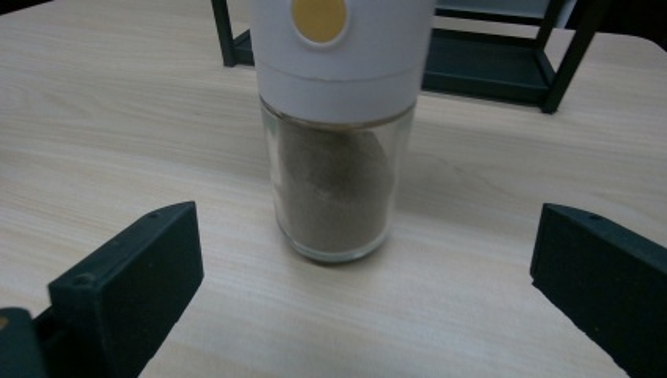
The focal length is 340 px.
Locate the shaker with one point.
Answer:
(339, 142)

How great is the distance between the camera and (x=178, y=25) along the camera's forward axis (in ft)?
1.180

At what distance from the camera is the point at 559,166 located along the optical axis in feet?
0.592

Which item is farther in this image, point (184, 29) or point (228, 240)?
point (184, 29)

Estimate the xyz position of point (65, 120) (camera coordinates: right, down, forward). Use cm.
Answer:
(-16.7, -4.3, 21.2)

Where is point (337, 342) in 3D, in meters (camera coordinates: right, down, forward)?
(0.001, 0.050, 0.112)

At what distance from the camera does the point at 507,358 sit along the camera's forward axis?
0.354 feet

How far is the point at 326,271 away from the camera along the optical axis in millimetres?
132

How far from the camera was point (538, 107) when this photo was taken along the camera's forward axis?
22.8 cm

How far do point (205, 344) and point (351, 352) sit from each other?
0.156 ft

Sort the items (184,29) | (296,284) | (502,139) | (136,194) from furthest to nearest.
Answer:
(184,29)
(502,139)
(136,194)
(296,284)

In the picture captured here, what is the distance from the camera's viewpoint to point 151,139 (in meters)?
0.197

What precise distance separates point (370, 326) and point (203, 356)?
0.055 meters

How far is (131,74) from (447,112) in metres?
0.237

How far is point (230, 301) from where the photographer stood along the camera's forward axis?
122 mm

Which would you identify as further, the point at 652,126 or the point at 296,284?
the point at 652,126

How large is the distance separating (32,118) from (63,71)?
0.255 ft

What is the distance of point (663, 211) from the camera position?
0.156 meters
